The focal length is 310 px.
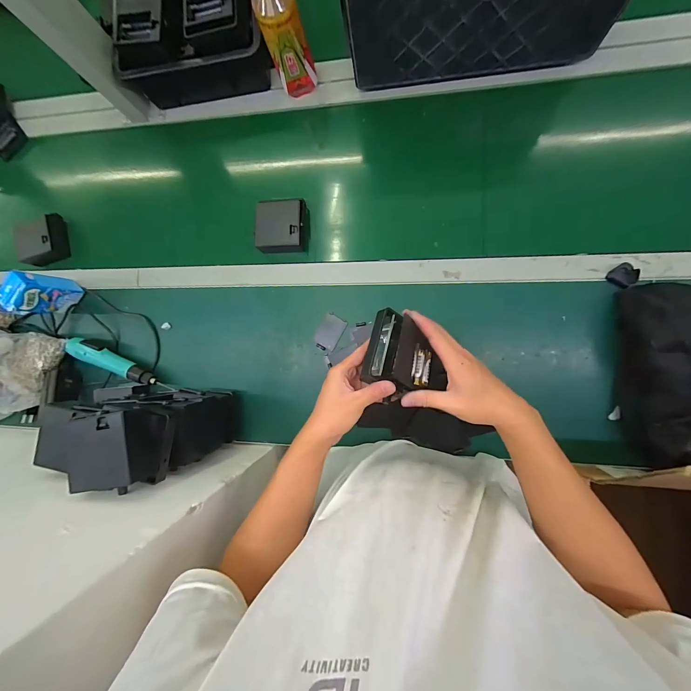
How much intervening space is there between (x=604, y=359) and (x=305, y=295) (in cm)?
51.2

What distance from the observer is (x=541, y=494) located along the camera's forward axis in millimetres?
323

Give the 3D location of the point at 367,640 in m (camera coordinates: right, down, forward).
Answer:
(0.014, 0.191, 0.200)

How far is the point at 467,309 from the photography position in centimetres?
56.4

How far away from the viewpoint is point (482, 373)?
342 mm

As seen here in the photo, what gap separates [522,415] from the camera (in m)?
0.327

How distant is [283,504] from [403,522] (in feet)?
0.453

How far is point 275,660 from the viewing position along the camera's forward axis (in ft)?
0.648

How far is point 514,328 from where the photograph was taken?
525mm

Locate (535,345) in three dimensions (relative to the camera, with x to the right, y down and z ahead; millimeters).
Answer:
(315, 0, 513)

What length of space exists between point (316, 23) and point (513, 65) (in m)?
0.347

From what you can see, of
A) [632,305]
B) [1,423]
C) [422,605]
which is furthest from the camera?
[1,423]

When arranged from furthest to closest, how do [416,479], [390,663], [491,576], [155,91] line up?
[155,91]
[416,479]
[491,576]
[390,663]

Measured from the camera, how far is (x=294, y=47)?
1.664ft

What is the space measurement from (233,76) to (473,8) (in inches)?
16.62

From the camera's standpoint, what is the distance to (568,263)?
51.3 centimetres

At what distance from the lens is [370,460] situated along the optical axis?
42.4 centimetres

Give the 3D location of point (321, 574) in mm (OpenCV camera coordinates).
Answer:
(-20, 190, 257)

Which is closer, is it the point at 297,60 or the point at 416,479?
the point at 416,479

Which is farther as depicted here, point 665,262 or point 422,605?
point 665,262

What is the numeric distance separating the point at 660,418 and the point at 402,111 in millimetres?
651

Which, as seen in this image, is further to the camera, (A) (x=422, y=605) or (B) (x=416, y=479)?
(B) (x=416, y=479)

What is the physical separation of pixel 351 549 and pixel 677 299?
0.536 meters
